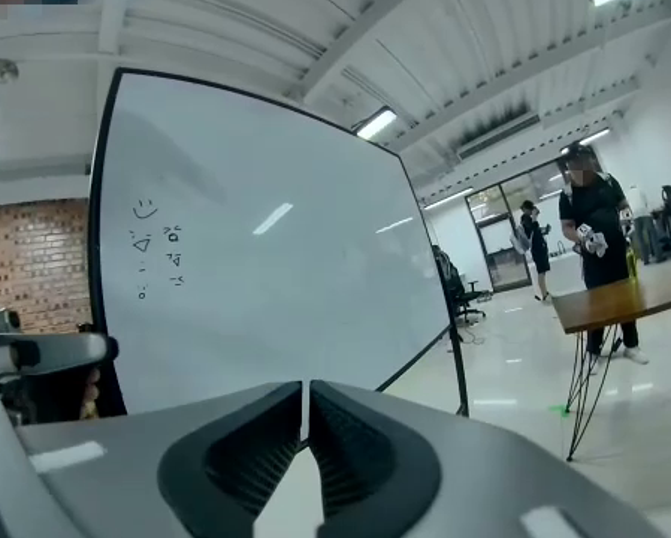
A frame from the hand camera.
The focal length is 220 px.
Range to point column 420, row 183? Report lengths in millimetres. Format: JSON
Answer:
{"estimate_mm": 3859}
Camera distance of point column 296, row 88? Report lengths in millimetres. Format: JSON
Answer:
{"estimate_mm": 1512}
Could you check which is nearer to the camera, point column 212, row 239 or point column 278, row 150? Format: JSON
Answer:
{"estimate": "point column 212, row 239"}
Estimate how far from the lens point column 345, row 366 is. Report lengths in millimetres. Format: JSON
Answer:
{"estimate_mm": 506}
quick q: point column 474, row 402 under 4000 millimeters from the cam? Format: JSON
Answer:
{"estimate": true}
